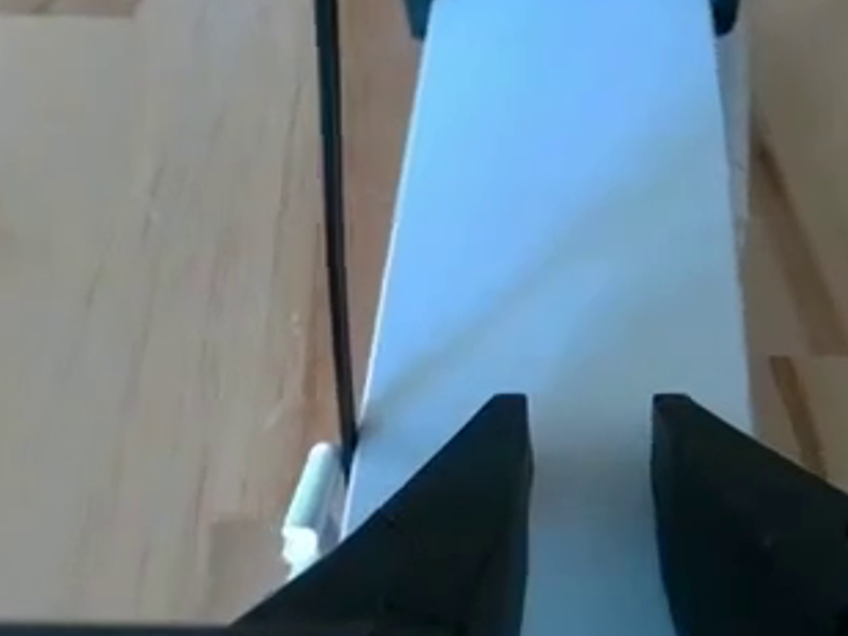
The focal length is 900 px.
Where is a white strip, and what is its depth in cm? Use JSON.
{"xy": [563, 254], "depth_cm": 12.5}
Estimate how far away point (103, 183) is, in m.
0.19
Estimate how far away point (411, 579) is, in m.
0.06
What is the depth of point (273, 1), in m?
0.24
